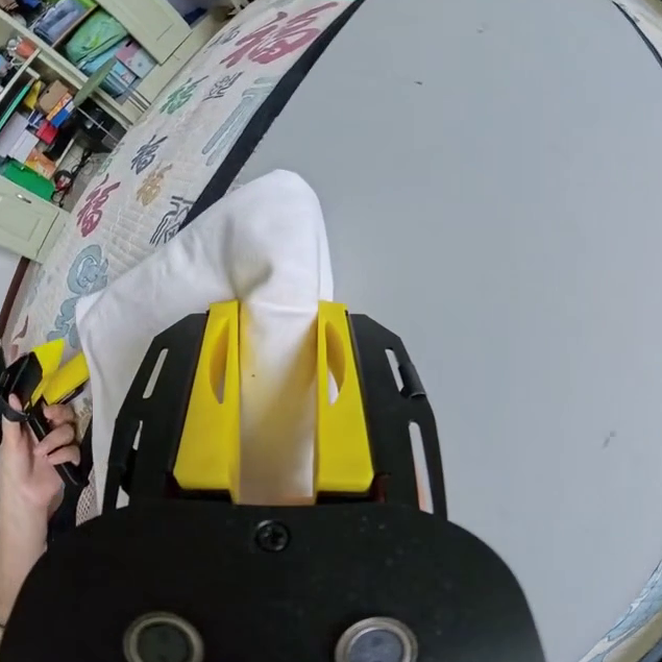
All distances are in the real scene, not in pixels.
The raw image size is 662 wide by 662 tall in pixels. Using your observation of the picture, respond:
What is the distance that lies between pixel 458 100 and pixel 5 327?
4042 mm

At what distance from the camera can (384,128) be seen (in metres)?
0.245

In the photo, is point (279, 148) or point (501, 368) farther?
point (279, 148)

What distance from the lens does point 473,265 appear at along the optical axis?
0.612 feet

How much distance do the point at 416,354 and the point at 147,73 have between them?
3139 mm

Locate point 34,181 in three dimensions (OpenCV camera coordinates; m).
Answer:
(-2.436, -1.260, 1.422)

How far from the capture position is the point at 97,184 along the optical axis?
0.483m

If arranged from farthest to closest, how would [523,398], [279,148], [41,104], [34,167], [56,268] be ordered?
[34,167] > [41,104] > [56,268] > [279,148] > [523,398]

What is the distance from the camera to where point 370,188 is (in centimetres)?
23.5

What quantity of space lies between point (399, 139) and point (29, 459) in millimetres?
520

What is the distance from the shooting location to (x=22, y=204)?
51.89 inches

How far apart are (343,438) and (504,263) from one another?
0.558 ft

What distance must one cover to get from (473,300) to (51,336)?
0.645 metres

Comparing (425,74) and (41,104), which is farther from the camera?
(41,104)

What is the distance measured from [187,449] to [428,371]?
0.489ft

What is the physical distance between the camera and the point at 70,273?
41.5 centimetres

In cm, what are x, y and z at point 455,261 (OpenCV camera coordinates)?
(8.7, -4.6, 19.3)

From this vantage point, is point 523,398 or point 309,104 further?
point 309,104

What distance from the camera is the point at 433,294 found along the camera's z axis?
0.191 meters

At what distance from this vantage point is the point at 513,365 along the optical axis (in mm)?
162

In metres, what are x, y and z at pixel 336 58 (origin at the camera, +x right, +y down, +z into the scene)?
(0.027, -0.362, 0.297)

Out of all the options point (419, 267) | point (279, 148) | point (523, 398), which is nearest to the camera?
point (523, 398)

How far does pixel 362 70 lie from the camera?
275mm
